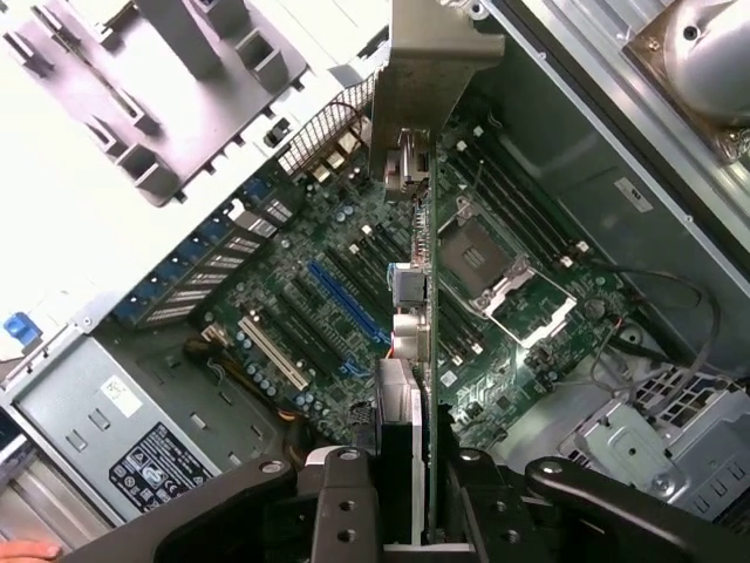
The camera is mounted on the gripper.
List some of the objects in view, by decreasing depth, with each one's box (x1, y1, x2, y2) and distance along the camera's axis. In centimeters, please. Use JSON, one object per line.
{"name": "grey computer side panel", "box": [483, 0, 750, 250], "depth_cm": 45.8}
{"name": "green motherboard", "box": [195, 126, 629, 448], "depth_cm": 43.6}
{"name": "grey computer side panel", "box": [478, 11, 750, 369], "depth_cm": 35.3}

